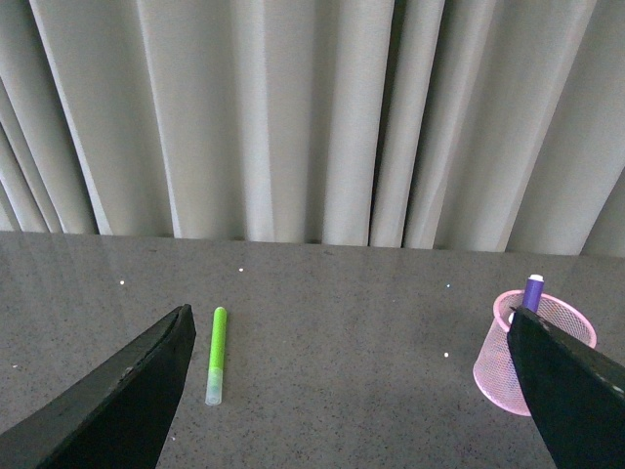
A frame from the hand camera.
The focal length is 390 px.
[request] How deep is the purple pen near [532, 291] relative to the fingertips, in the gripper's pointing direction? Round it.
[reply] 24 cm
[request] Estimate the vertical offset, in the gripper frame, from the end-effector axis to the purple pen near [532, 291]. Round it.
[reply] 17 cm down
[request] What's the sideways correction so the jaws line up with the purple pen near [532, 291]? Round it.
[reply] 21 cm to the right
